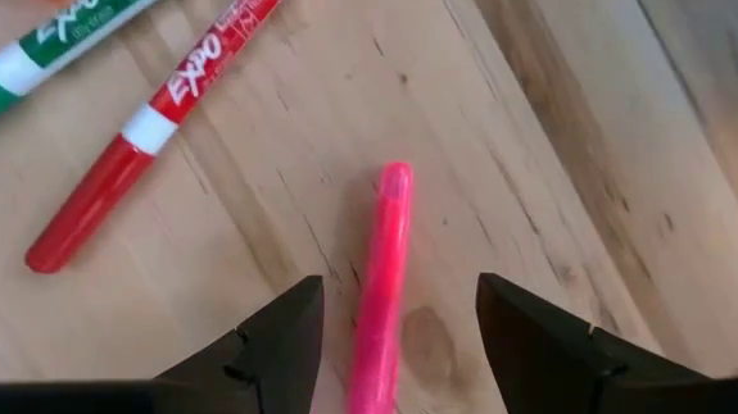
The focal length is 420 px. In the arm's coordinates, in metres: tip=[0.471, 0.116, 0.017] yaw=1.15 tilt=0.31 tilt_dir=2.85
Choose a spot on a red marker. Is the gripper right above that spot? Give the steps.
Red marker: pixel (141, 136)
Going straight down, the gripper lands at: (405, 276)
Error right in the picture ~ -0.075 m
Error up in the picture ~ 0.042 m
Picture right, in the arm's axes = (cos(yaw), sin(yaw)) = (cos(1.15), sin(1.15)) = (0.408, 0.913)
Picture up, in the arm's axes = (-sin(yaw), cos(yaw)) = (-0.913, 0.408)
Move = error right * picture right + error up * picture up = -0.075 * (0.408, 0.913) + 0.042 * (-0.913, 0.408) = (-0.069, -0.051) m
Goal = tip + move = (0.471, 0.116) + (-0.069, -0.051) = (0.402, 0.065) m
Distance to move = sqrt((-0.069)**2 + (-0.051)**2) = 0.086 m
Lined up (within 0.02 m)? 0.086 >= 0.02, so no
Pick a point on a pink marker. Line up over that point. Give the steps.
Pink marker: pixel (380, 296)
Going straight down, the gripper lands at: (405, 276)
Error right in the picture ~ -0.007 m
Error up in the picture ~ -0.006 m
Picture right, in the arm's axes = (cos(yaw), sin(yaw)) = (cos(1.15), sin(1.15)) = (0.408, 0.913)
Picture up, in the arm's axes = (-sin(yaw), cos(yaw)) = (-0.913, 0.408)
Move = error right * picture right + error up * picture up = -0.007 * (0.408, 0.913) + (-0.006) * (-0.913, 0.408) = (0.003, -0.009) m
Goal = tip + move = (0.471, 0.116) + (0.003, -0.009) = (0.474, 0.107) m
Distance to move = sqrt(0.003**2 + (-0.009)**2) = 0.009 m
Lined up before moving (within 0.02 m)? 0.009 < 0.02, so yes
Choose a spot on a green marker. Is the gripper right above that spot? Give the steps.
Green marker: pixel (44, 46)
Going straight down, the gripper lands at: (405, 276)
Error right in the picture ~ -0.102 m
Error up in the picture ~ 0.067 m
Picture right, in the arm's axes = (cos(yaw), sin(yaw)) = (cos(1.15), sin(1.15)) = (0.408, 0.913)
Picture up, in the arm's axes = (-sin(yaw), cos(yaw)) = (-0.913, 0.408)
Move = error right * picture right + error up * picture up = -0.102 * (0.408, 0.913) + 0.067 * (-0.913, 0.408) = (-0.103, -0.066) m
Goal = tip + move = (0.471, 0.116) + (-0.103, -0.066) = (0.368, 0.050) m
Distance to move = sqrt((-0.103)**2 + (-0.066)**2) = 0.122 m
Lined up (within 0.02 m)? 0.122 >= 0.02, so no
